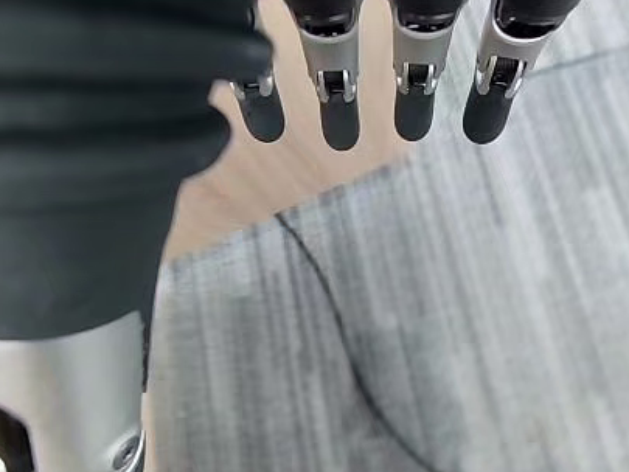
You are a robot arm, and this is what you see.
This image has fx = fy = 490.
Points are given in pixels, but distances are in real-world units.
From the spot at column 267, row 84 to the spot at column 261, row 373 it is 531 mm.
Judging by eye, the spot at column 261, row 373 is 626 mm from the camera.
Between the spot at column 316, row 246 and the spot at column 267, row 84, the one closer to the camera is the spot at column 267, row 84.
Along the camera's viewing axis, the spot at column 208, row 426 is 621 mm out.
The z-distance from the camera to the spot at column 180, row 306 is 673 mm.
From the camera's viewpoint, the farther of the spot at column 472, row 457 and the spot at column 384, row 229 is the spot at column 384, row 229.
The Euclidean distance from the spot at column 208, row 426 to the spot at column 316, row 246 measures 271 mm.
